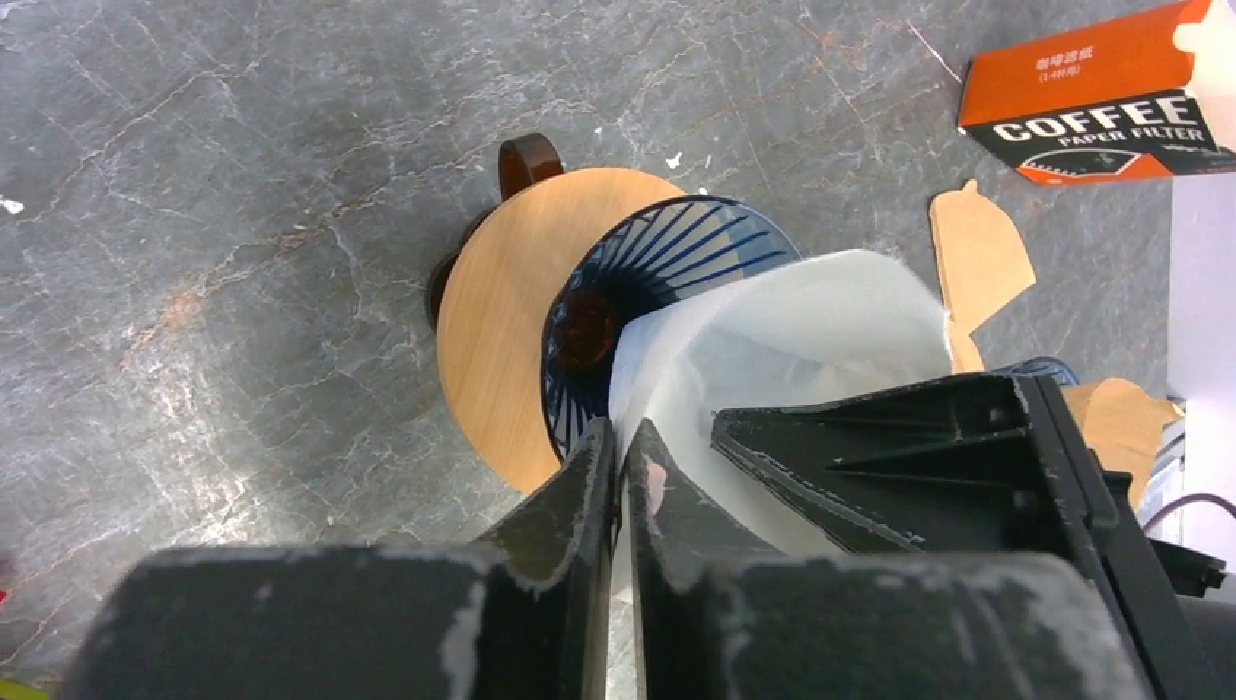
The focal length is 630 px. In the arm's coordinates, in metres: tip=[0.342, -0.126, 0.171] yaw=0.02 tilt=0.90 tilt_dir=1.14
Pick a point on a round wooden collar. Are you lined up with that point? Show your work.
Round wooden collar: at (538, 234)
Going straight down, the gripper lands at: (523, 391)
Gap right in the picture ≈ 0.007 m
Gap up in the picture ≈ 0.051 m
Picture right, in the arm's axes = (cos(yaw), sin(yaw)) = (cos(0.02), sin(0.02)) = (1.000, 0.020)
Picture up, in the arm's axes = (-sin(yaw), cos(yaw)) = (-0.020, 1.000)
Move = gap right × picture right + gap up × picture up = 0.007 × (1.000, 0.020) + 0.051 × (-0.020, 1.000) = (0.006, 0.051) m
Target = tip + move = (0.342, -0.126) + (0.006, 0.051) = (0.348, -0.075) m
Distance to move = √(0.006² + 0.051²) = 0.051 m
Lined up (within 0.02 m)? 0.051 ≥ 0.02, so no
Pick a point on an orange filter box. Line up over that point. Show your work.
Orange filter box: at (1096, 102)
Going straight down, the gripper lands at: (523, 391)
Gap right in the picture ≈ 0.362 m
Gap up in the picture ≈ 0.144 m
Picture right, in the arm's axes = (cos(yaw), sin(yaw)) = (cos(0.02), sin(0.02)) = (1.000, 0.020)
Picture up, in the arm's axes = (-sin(yaw), cos(yaw)) = (-0.020, 1.000)
Move = gap right × picture right + gap up × picture up = 0.362 × (1.000, 0.020) + 0.144 × (-0.020, 1.000) = (0.359, 0.151) m
Target = tip + move = (0.342, -0.126) + (0.359, 0.151) = (0.701, 0.025) m
Distance to move = √(0.359² + 0.151²) = 0.389 m
Already lined up (within 0.02 m)? 0.389 ≥ 0.02, so no
